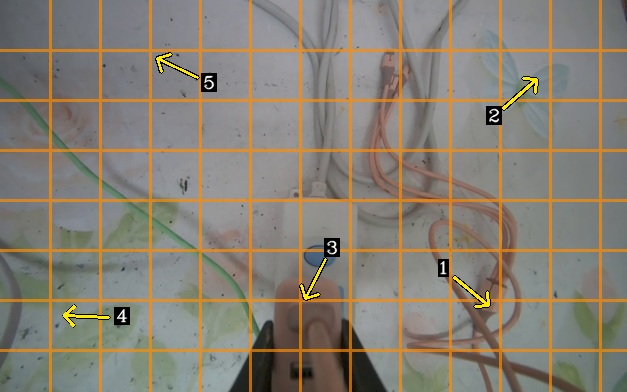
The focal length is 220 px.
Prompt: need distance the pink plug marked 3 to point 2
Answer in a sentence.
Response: A straight line from the pink plug marked 3 to point 2 would be 30.9 centimetres long.

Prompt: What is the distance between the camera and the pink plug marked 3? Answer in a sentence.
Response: The depth of the pink plug marked 3 is 8.8 centimetres.

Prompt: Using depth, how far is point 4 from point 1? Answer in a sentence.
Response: Taking depth into account, point 4 and point 1 are 30.5 centimetres apart.

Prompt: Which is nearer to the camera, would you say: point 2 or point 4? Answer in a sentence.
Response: Comparing point 2 with point 4, the nearer to the camera is point 4.

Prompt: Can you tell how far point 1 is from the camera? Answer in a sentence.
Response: Seen from the camera, point 1 lies at a depth of 17.7 centimetres.

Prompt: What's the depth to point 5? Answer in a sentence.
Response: The distance between the lens and point 5 is 16.9 centimetres.

